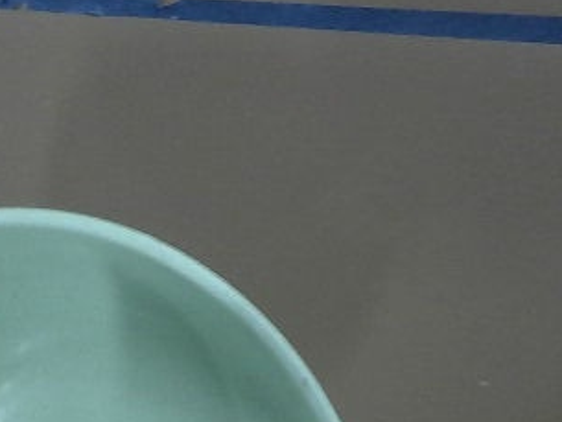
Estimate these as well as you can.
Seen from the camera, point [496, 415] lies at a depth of 29.2 centimeters.
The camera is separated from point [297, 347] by 31.9 centimeters.
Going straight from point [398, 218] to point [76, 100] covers 14.7 centimeters.
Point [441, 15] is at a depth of 30.6 centimeters.
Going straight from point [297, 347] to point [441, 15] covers 13.3 centimeters.
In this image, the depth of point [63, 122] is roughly 36.0 centimeters.
